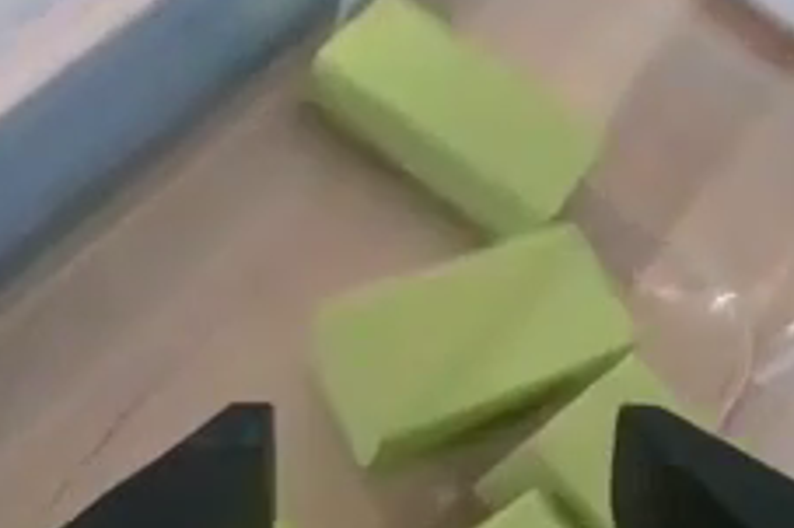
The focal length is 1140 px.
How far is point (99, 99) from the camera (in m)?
0.202
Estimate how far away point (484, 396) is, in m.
0.204
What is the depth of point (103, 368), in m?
0.212
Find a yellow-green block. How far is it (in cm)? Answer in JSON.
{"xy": [449, 113], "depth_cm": 23.9}
